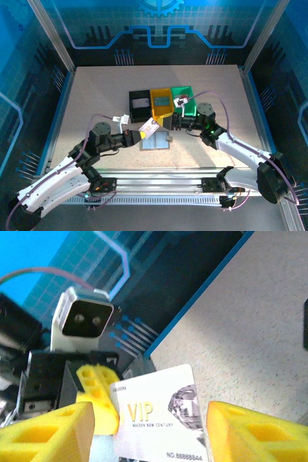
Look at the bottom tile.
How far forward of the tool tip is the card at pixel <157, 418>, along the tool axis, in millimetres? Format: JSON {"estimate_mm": 28}
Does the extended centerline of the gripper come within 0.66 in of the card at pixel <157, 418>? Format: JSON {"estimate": false}
